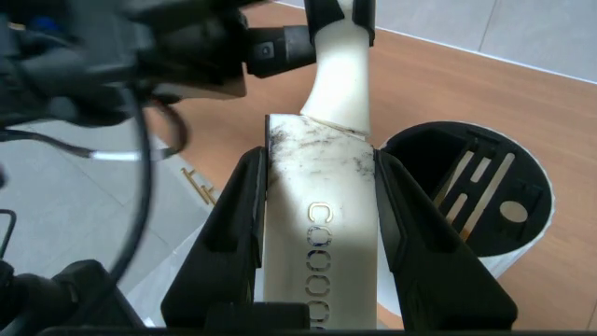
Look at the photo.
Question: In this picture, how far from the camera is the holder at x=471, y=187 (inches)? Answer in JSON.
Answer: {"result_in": 10.8}

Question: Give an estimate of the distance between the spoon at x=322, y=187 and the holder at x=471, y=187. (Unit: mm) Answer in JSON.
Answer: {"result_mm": 205}

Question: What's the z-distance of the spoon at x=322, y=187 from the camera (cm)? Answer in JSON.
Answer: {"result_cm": 13.0}

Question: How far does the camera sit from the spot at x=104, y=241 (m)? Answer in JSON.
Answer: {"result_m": 1.088}

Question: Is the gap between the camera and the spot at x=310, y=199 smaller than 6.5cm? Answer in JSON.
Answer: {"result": false}

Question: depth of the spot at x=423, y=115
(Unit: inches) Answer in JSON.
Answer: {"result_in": 24.0}

